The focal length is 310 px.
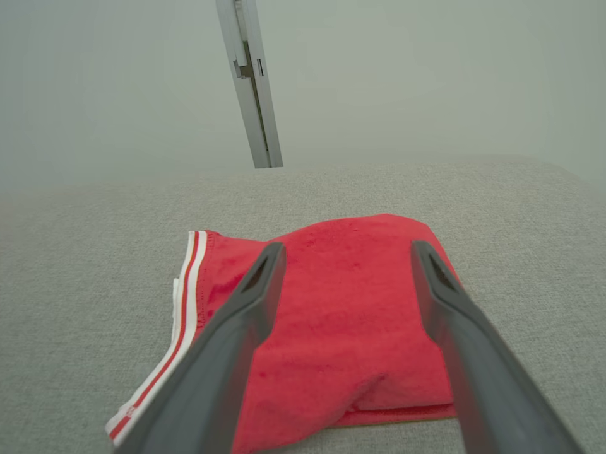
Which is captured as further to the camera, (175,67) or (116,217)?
(175,67)

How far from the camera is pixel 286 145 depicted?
0.80 metres

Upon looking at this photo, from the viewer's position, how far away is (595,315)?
20.4cm

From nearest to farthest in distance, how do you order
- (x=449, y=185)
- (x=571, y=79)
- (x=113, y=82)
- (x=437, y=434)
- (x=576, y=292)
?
(x=437, y=434) < (x=576, y=292) < (x=449, y=185) < (x=571, y=79) < (x=113, y=82)

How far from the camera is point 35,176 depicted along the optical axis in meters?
0.93

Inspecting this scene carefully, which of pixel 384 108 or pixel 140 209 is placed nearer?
pixel 140 209

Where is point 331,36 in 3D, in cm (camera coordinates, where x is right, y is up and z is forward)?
(6.1, 40.6, 65.1)

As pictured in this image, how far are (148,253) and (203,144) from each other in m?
0.56

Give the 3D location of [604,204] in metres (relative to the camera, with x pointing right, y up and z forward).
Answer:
(0.354, 0.026, 0.323)

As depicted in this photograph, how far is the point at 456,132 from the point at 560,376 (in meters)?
0.67

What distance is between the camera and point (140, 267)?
309 millimetres

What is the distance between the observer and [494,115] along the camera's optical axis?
68.9 cm

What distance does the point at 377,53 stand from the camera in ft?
2.15

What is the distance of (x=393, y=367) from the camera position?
6.56 inches

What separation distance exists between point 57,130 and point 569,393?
3.602 feet

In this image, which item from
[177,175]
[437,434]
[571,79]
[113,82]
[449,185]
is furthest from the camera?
[113,82]

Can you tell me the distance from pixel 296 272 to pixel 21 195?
545mm

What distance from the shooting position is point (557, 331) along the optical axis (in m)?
0.20

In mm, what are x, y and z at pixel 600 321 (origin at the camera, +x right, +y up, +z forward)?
(216, -70, 200)

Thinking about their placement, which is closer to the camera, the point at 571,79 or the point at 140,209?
the point at 140,209

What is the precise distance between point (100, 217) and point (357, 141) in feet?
1.85

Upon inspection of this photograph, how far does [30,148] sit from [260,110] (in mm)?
643

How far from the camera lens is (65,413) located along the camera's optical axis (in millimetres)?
209
